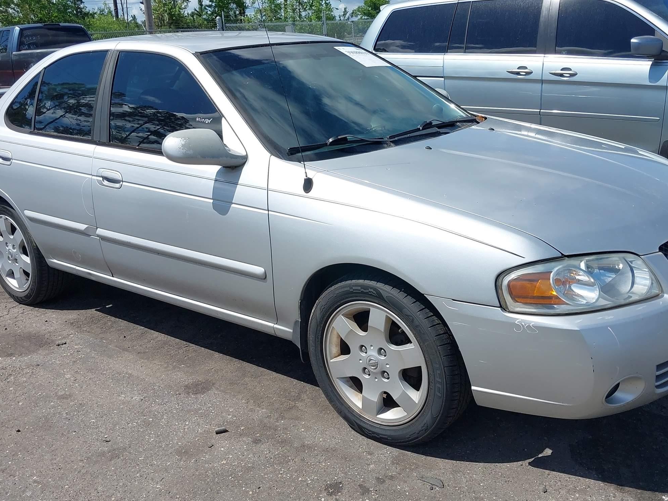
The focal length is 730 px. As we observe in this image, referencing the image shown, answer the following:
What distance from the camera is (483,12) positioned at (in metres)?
7.34

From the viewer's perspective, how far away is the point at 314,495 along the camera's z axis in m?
2.83

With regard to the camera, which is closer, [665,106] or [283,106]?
[283,106]

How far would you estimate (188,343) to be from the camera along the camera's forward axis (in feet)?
14.2

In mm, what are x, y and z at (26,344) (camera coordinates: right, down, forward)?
(-1843, 563, 4454)

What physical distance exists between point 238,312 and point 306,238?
2.27 ft

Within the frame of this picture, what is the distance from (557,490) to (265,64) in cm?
245

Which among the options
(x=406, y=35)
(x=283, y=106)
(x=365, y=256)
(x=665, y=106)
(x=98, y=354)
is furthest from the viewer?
(x=406, y=35)

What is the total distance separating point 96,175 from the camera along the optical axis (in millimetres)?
3997

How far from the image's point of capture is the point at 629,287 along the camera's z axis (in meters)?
2.61

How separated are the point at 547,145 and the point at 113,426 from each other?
2.48m

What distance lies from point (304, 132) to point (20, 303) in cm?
275

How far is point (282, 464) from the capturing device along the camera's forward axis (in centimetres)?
305

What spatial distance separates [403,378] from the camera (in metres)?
3.00

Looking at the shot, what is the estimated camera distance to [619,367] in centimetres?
254

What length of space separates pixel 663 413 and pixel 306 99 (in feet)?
7.25

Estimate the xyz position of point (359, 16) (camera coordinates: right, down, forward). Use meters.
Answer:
(1.30, -11.80, 36.72)

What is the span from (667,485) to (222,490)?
1700mm

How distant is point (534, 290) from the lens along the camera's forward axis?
2.57 meters

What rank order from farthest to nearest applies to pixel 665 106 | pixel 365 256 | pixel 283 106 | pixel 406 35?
pixel 406 35 > pixel 665 106 > pixel 283 106 > pixel 365 256

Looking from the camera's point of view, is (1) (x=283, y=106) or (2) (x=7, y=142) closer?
(1) (x=283, y=106)

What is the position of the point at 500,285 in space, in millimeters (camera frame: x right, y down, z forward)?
(595, 126, 2599)
